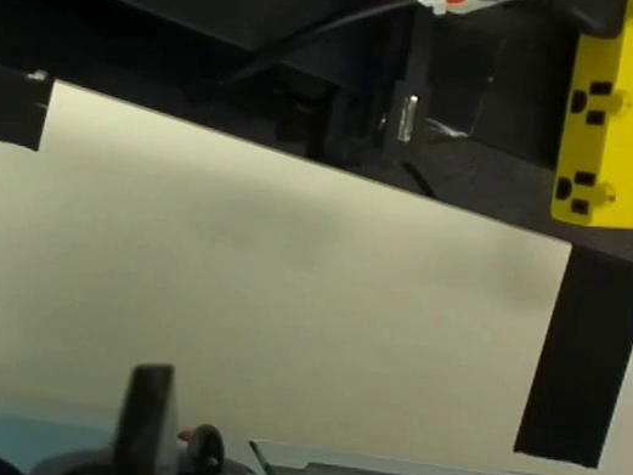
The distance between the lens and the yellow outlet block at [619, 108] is 393mm.
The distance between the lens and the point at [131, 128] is 420mm.
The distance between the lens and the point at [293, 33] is 409mm.
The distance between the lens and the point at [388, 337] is 454mm.
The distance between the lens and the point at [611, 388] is 480mm.
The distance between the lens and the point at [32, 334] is 418mm.
